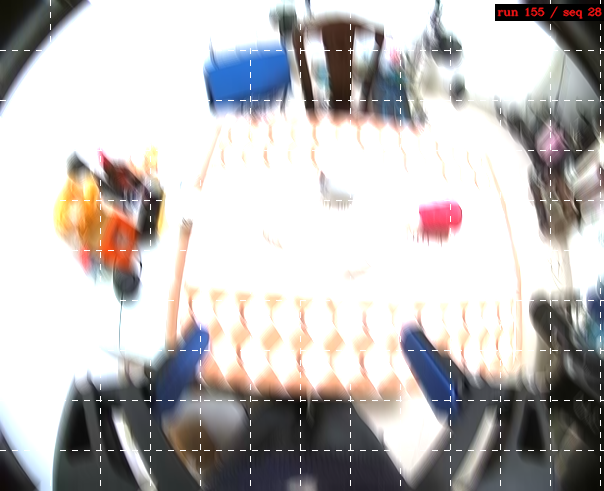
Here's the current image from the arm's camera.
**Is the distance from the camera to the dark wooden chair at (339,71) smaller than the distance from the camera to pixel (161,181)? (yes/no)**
No.

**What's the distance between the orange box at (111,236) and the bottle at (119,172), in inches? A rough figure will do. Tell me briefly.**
About 8 inches, straight-line.

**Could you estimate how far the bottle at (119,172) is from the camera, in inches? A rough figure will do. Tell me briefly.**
Looks like 17 inches.

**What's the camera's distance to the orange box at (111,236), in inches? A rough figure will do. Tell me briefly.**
It's about 16 inches away.

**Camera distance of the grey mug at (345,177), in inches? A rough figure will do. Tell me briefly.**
Approximately 17 inches.

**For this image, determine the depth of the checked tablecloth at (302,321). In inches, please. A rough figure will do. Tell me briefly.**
Somewhere near 17 inches.

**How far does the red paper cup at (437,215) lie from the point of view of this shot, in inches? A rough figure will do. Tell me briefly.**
I'd say 16 inches.

